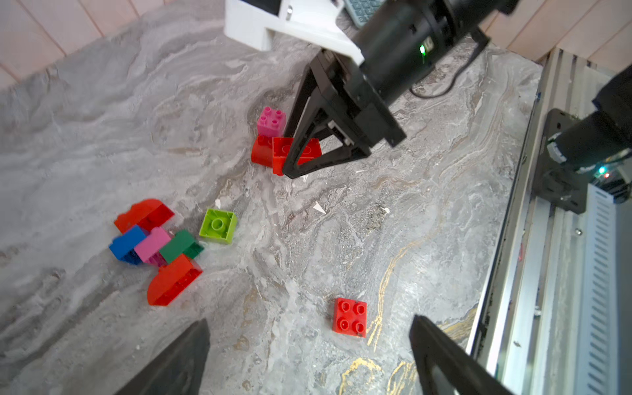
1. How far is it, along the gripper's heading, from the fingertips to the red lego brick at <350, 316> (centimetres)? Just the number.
9.2
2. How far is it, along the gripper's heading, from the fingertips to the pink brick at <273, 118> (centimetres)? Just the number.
25.1
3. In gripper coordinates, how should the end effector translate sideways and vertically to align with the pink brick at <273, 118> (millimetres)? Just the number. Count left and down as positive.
50, -47
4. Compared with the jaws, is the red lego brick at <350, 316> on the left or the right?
right
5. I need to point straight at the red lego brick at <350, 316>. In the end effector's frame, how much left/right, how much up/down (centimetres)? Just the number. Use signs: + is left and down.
-4.1, 11.3
